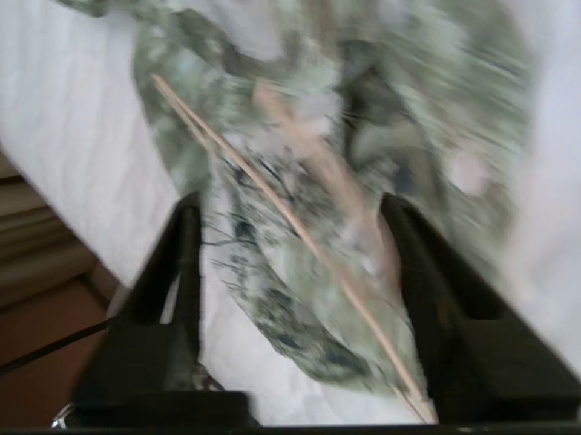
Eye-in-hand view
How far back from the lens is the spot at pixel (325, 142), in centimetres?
24.2 cm
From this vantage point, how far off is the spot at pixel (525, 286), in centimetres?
23.2 cm
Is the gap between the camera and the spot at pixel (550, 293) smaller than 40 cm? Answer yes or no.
yes
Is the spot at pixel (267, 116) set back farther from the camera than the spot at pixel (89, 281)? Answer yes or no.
no
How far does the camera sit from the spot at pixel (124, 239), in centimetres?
47.8 cm
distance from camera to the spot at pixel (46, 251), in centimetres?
173.1 cm
